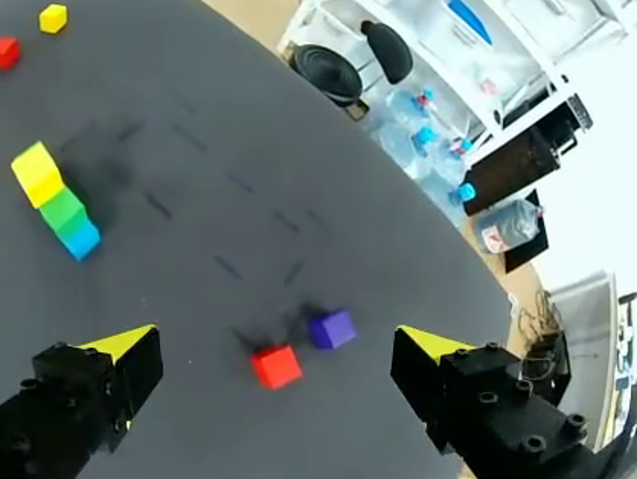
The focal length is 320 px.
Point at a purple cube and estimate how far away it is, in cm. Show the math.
Position in the image: (331, 331)
Endpoints: (311, 338), (352, 324)
Size in pixels = √((352 − 311)² + (338 − 324)²) = 43 px
Actual size ≈ 4.2 cm
Depth = focal length × actual size ÷ size in pixels = 320 × 4.2 ÷ 43 = 31.3 cm
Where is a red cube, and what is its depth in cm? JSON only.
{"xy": [276, 366], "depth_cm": 25.6}
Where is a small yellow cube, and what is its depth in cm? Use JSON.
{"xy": [54, 19], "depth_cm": 29.0}
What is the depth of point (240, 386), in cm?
26.5
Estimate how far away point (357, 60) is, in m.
1.450
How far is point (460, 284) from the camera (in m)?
0.444
